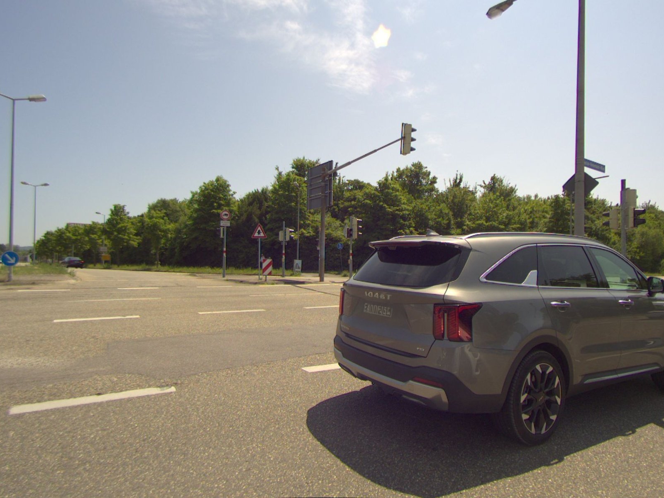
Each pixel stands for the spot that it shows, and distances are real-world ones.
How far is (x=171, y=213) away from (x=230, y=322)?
57286 mm

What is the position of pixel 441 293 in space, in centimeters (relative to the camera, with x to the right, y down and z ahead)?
(79, 31, 293)

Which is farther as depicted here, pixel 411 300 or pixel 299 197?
pixel 299 197

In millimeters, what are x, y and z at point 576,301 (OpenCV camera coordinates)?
(2171, 444, 3648)

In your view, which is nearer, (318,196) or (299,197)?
(318,196)

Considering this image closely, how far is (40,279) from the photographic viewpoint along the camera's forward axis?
16.7 metres

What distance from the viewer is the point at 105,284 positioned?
1557cm

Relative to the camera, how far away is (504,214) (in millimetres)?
41538

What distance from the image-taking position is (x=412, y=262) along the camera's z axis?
2998 millimetres

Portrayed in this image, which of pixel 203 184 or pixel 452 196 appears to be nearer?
pixel 452 196

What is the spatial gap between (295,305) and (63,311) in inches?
318

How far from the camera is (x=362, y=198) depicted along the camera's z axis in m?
38.6

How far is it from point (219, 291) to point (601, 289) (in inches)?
481

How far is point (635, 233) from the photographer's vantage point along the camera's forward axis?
54498 mm

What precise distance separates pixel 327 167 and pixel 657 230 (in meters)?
54.2

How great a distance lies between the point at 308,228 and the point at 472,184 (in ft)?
68.9

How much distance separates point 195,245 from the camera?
48.9 meters

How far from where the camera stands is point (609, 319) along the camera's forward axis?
387cm

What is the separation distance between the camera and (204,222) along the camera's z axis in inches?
1760

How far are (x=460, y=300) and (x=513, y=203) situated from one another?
4618 cm

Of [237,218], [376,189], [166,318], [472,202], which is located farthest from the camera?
[237,218]

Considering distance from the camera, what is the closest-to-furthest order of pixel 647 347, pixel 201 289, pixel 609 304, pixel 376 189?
pixel 609 304
pixel 647 347
pixel 201 289
pixel 376 189

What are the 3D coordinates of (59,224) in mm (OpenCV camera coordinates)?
(-51406, -4383, 76656)
